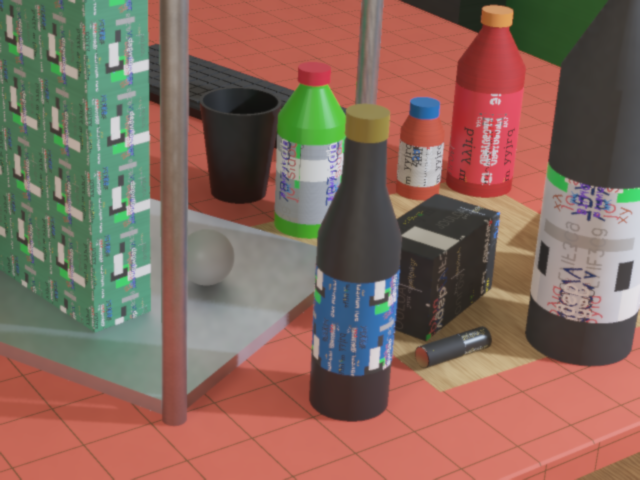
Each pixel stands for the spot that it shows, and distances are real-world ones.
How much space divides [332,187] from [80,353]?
1.049ft

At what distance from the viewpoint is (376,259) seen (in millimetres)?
909

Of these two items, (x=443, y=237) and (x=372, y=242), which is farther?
(x=443, y=237)

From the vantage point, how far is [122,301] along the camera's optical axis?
104.6cm

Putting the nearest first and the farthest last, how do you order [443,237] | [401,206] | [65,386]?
[65,386] → [443,237] → [401,206]

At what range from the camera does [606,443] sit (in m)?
0.967

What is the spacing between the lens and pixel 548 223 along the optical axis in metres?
1.028

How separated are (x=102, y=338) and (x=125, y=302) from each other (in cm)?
3.6

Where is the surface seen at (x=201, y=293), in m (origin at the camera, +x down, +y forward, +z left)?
(0.045, 1.105, 0.099)

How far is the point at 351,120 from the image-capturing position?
2.898 feet

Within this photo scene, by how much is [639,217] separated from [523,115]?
58.0 cm

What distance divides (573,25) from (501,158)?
109.53 inches

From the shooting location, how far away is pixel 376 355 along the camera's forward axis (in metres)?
0.946

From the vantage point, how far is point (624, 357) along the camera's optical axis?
41.90 inches

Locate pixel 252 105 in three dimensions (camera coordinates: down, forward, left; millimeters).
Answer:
(-135, 1320, 68)

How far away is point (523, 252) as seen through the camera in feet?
4.043

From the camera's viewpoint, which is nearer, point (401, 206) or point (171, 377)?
point (171, 377)
